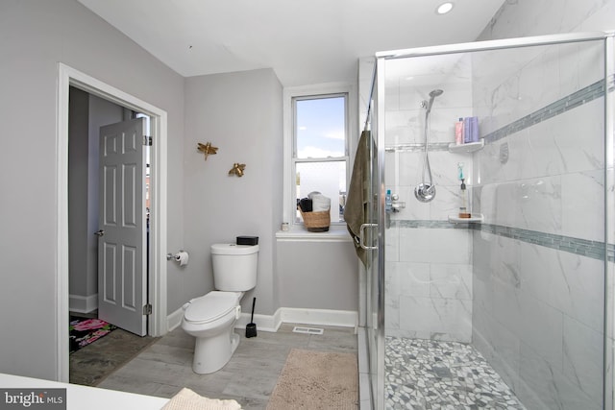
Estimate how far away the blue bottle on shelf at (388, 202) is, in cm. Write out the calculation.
Edges: (388, 189), (388, 212)
Physical span across the line of sight ≈ 10.5 cm
Span in the image = 212 − 189 = 23 px
Focal length ≈ 240 px
Distance = focal length × physical span ÷ span in the image = 240 × 10.5 ÷ 23 = 109.6 cm
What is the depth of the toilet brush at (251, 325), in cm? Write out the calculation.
Edges: (253, 297), (253, 337)
Physical span across the line of sight ≈ 34.9 cm
Span in the image = 337 − 297 = 40 px
Distance = focal length × physical span ÷ span in the image = 240 × 34.9 ÷ 40 = 209.4 cm
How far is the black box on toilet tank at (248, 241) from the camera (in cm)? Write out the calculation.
Edges: (236, 240), (258, 241)
Physical span across the line of sight ≈ 20.4 cm
Span in the image = √((258 − 236)² + (241 − 240)²) = 22 px
Distance = focal length × physical span ÷ span in the image = 240 × 20.4 ÷ 22 = 222.5 cm
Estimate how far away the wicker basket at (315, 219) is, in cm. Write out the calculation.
Edges: (302, 220), (330, 220)
Physical span across the line of sight ≈ 26.5 cm
Span in the image = 330 − 302 = 28 px
Distance = focal length × physical span ÷ span in the image = 240 × 26.5 ÷ 28 = 227.1 cm
